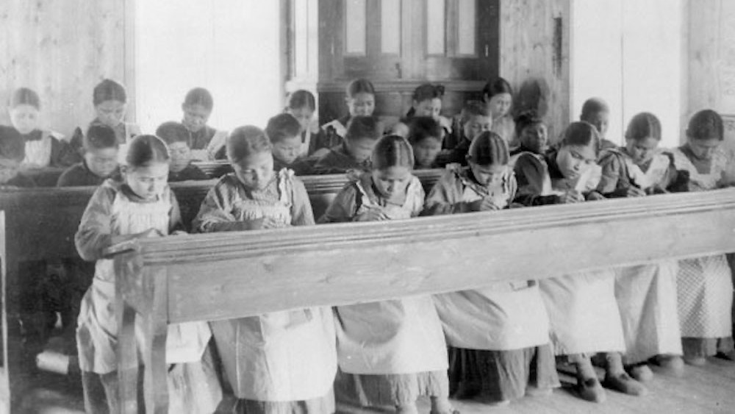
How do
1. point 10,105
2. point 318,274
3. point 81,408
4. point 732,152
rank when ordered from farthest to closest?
1. point 10,105
2. point 732,152
3. point 81,408
4. point 318,274

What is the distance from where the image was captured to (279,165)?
4.77 m

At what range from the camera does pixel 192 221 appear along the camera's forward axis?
3600 millimetres

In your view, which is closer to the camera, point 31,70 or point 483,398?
point 483,398

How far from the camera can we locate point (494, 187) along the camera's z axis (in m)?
3.95

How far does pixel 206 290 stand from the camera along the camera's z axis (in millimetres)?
2689

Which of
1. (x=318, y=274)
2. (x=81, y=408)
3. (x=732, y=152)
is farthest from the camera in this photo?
(x=732, y=152)

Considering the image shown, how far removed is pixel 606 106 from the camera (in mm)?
5809

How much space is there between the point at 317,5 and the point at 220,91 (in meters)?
1.15

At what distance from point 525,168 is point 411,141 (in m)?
1.12

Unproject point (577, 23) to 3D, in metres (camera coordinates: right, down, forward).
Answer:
(1.66, -1.45, 6.90)

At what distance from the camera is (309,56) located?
790 cm

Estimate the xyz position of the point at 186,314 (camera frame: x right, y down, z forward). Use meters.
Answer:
(-0.55, 0.33, 2.66)

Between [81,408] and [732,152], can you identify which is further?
[732,152]

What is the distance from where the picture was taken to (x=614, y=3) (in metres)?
6.88

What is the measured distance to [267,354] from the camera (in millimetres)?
3158

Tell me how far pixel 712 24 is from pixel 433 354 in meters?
3.60

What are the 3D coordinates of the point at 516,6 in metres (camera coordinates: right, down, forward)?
(1.30, -1.75, 7.64)

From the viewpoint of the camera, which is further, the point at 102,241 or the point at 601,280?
the point at 601,280

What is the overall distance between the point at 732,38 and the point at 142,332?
13.9 feet

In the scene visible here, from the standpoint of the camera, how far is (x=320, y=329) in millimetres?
3297

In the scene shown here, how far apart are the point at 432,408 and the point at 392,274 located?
2.45 feet

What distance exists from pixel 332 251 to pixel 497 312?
1.01 metres
